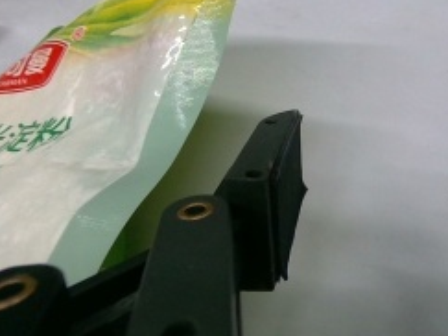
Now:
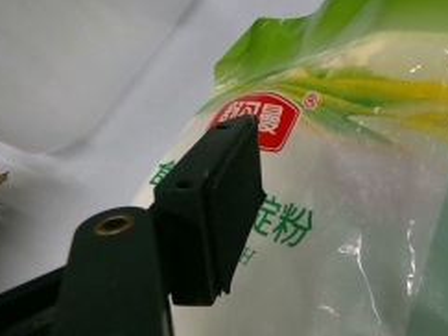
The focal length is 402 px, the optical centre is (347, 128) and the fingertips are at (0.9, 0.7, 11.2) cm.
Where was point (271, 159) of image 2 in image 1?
[38, 93]
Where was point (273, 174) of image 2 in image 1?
[38, 104]
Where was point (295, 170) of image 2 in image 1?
[60, 92]
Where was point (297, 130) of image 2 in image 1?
[65, 61]
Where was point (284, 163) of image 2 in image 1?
[50, 91]
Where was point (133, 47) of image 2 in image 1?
out of view
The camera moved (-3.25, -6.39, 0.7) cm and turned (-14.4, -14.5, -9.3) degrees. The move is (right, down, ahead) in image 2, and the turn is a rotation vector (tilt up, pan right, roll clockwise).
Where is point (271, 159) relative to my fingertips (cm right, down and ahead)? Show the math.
Match in image 1: (38, 93)
Lens distortion: small
With the camera's turn undone = (38, 93) rotated by (14.4, 14.5, 9.3) degrees = (178, -40)
Disparity in y = -40 - 159 = -199 px
Pixels from centre = -40 - 128 = -168 px
Depth = (focal length × move down - pixels from centre × move ahead) / disparity = (402 × (-6.39) - (-168) × 0.7) / (-199) = (-2568.78 - (-117.6)) / (-199) = -2451.18 / (-199) = 12.3 cm
Right of the camera = (x - centre x) × depth / focal length = (271 - 347) × 12.3 / 402 = -2.3 cm
Down from the camera = (y - centre y) × depth / focal length = (159 - 128) × 12.3 / 402 = 0.9 cm
From the fingertips = (right, down, depth) - fingertips = (-2.3, 0.9, 12.3) - (0.9, 0.7, 11.2) = (-3.2, 0.2, 1.1) cm
Between the fingers? maybe
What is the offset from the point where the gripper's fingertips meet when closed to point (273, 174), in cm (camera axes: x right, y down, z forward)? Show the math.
Match in image 1: (38, 104)
Lens distortion: small
With the camera's turn undone = (38, 104) rotated by (14.4, 14.5, 9.3) degrees = (178, -29)
Disparity in y = -29 - 174 = -203 px
Pixels from centre = -29 - 128 = -157 px
Depth = (focal length × move down - pixels from centre × move ahead) / disparity = (402 × (-6.39) - (-157) × 0.7) / (-203) = (-2568.78 - (-109.9)) / (-203) = -2458.88 / (-203) = 12.1 cm
Right of the camera = (x - centre x) × depth / focal length = (273 - 347) × 12.1 / 402 = -2.2 cm
Down from the camera = (y - centre y) × depth / focal length = (174 - 128) × 12.1 / 402 = 1.4 cm
From the fingertips = (right, down, depth) - fingertips = (-2.2, 1.4, 12.1) - (0.9, 0.7, 11.2) = (-3.1, 0.7, 0.9) cm
Between the fingers? maybe
